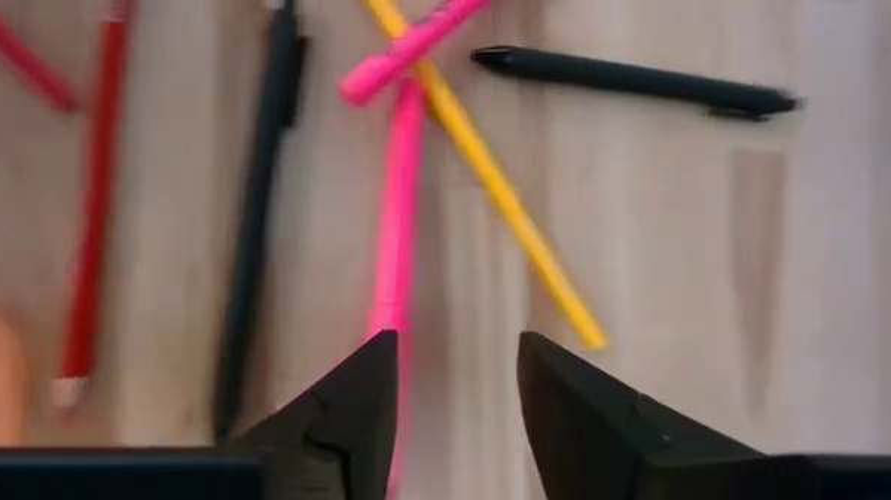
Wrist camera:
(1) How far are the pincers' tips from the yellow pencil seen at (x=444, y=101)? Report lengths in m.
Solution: 0.095 metres
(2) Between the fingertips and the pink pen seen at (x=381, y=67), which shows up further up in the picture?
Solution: the pink pen seen at (x=381, y=67)
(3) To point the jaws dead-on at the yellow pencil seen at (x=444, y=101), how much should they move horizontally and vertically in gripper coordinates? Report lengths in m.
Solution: left: 0.003 metres, up: 0.054 metres
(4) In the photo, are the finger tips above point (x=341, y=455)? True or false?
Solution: true
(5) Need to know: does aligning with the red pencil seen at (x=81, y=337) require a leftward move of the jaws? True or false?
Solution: true
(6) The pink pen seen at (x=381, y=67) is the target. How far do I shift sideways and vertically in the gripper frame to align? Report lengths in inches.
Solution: left: 0.9 inches, up: 2.5 inches
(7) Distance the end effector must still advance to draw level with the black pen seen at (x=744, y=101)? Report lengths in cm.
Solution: 10.9 centimetres
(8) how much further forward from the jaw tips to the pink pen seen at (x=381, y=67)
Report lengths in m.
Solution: 0.067 metres
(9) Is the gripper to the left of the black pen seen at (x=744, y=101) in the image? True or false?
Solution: true
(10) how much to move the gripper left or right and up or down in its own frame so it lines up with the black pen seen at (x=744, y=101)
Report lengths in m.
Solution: right: 0.120 metres, up: 0.054 metres
